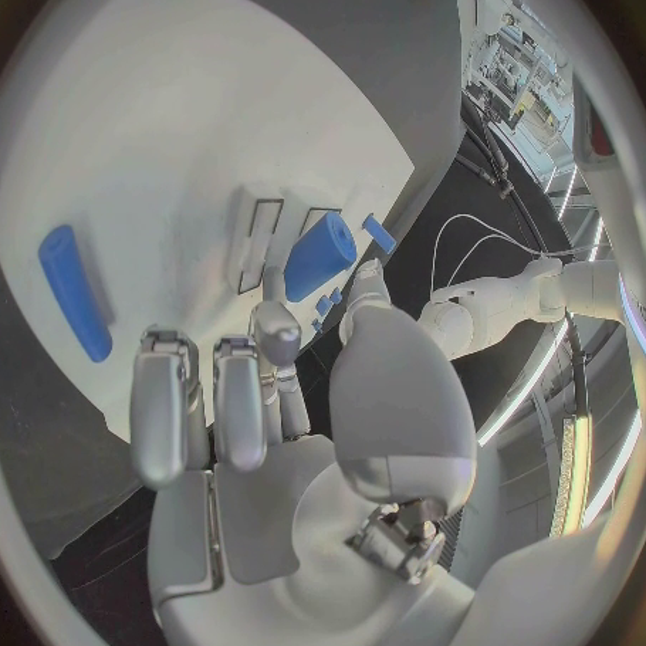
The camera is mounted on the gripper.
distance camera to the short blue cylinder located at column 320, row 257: 114 millimeters
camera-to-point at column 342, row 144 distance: 111 millimeters
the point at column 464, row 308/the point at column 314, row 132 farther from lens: the point at column 464, row 308
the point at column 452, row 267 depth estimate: 578 millimeters
